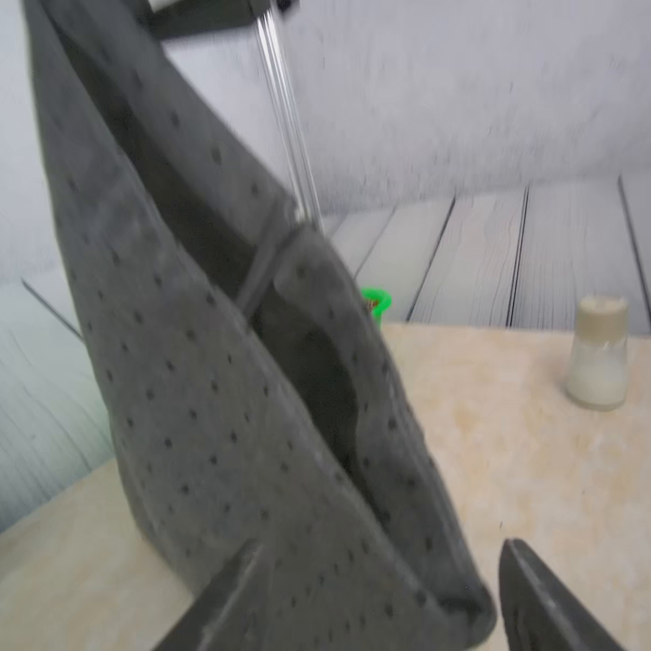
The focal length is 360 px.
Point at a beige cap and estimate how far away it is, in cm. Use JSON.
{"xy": [602, 313], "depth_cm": 38.9}
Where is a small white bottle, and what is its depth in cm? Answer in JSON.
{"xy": [598, 371], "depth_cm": 40.5}
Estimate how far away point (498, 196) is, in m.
0.654
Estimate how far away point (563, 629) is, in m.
0.060
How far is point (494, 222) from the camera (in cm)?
66.8
